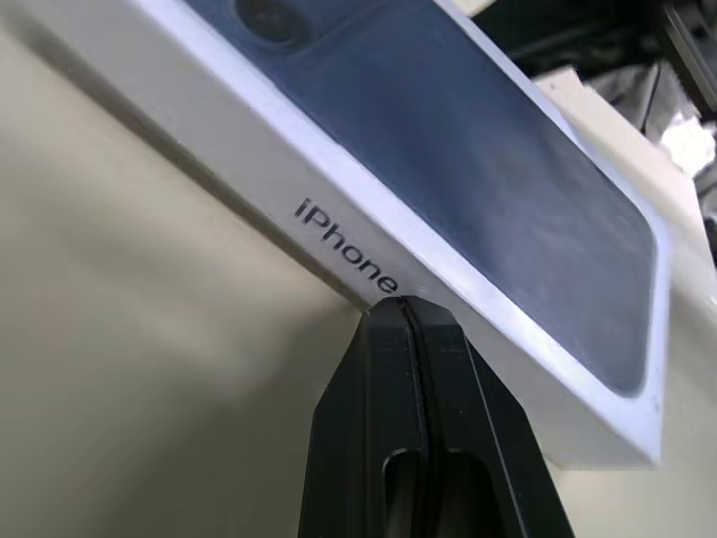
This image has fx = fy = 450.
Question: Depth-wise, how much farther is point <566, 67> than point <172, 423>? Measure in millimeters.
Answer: 95mm

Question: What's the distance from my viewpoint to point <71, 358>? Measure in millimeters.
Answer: 75mm

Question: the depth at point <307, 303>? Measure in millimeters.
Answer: 101mm

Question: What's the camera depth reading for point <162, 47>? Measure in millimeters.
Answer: 81mm

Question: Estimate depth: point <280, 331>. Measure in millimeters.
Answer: 94mm

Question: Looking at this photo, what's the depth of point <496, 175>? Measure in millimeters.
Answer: 114mm

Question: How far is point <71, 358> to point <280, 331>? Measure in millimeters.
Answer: 38mm

